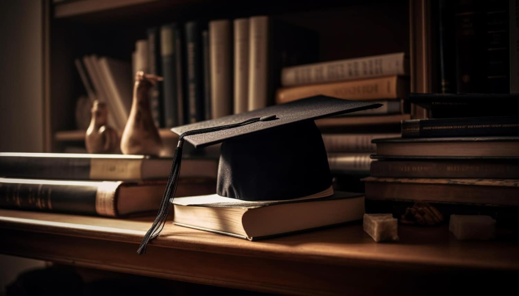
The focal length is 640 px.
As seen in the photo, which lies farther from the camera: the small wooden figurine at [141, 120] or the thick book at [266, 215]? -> the small wooden figurine
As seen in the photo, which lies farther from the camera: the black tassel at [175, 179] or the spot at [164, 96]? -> the spot at [164, 96]
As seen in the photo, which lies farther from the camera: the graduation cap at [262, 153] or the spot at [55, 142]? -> the spot at [55, 142]
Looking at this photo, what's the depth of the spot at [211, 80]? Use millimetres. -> 1272mm
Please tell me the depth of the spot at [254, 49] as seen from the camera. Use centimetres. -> 120.3cm
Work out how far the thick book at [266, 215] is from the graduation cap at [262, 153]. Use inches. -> 3.6in
